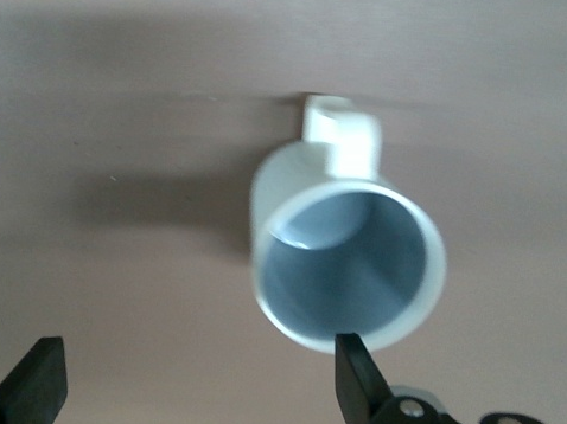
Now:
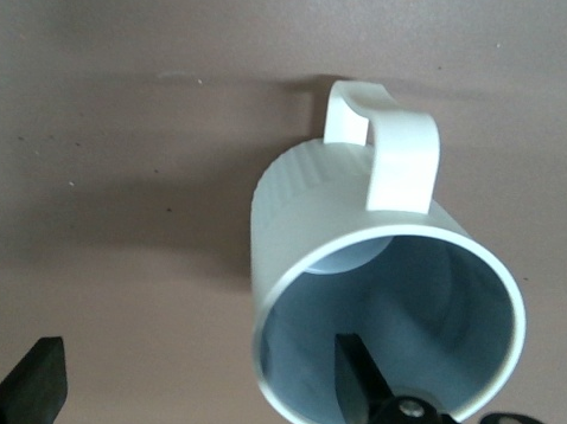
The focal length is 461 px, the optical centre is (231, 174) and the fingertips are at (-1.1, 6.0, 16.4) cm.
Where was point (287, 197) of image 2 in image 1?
[278, 177]
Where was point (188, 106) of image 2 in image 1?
[201, 116]
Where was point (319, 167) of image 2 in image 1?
[299, 157]
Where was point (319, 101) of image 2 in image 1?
[300, 110]
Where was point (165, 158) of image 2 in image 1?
[186, 157]
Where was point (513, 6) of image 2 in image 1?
[444, 41]
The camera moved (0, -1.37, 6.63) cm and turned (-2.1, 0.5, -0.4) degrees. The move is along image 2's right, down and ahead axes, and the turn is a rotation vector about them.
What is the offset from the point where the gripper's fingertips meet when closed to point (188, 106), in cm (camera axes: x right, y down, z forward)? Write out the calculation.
In image 1: (201, 116)
Lens distortion: small
With the camera's turn undone = (201, 116) rotated by (2.1, -0.5, 0.4) degrees = (197, 98)
Disparity in x = 197 − 188 = 9 px, too small to triangulate
Depth ≈ 21.2 cm
Right of the camera = (x − centre x) × depth / focal length = (188 − 231) × 21.2 / 461 = -2.0 cm
Down from the camera = (y − centre y) × depth / focal length = (106 − 174) × 21.2 / 461 = -3.1 cm
From the fingertips = (right, down, depth) − fingertips = (-2.0, -3.1, 21.2) − (-1.1, 6.0, 16.4) = (-0.9, -9.1, 4.8) cm
Between the fingers? no
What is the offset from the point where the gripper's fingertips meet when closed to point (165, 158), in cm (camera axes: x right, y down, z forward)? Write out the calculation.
In image 1: (186, 157)
Lens distortion: small
With the camera's turn undone = (186, 157) rotated by (2.1, -0.5, 0.4) degrees = (182, 140)
Disparity in y = 140 − 158 = -18 px
Pixels from centre = 140 − 174 = -34 px
Depth = (focal length × move down − pixels from centre × move ahead) / disparity = (461 × (-1.37) − (-34) × 6.63) / (-18) = (-631.57 − (-225.42)) / (-18) = -406.15 / (-18) = 22.6 cm
Right of the camera = (x − centre x) × depth / focal length = (165 − 231) × 22.6 / 461 = -3.2 cm
Down from the camera = (y − centre y) × depth / focal length = (158 − 174) × 22.6 / 461 = -0.8 cm
From the fingertips = (right, down, depth) − fingertips = (-3.2, -0.8, 22.6) − (-1.1, 6.0, 16.4) = (-2.1, -6.8, 6.2) cm
Between the fingers? no
